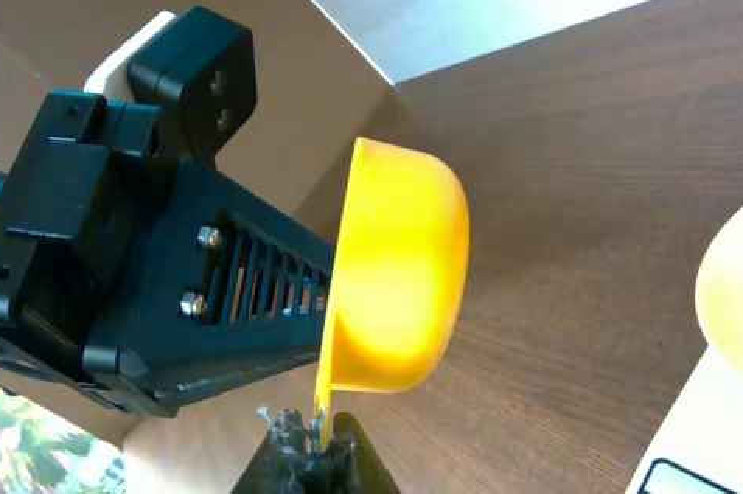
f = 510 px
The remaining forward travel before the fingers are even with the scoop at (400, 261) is 2 centimeters.
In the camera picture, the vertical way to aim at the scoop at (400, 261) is up.
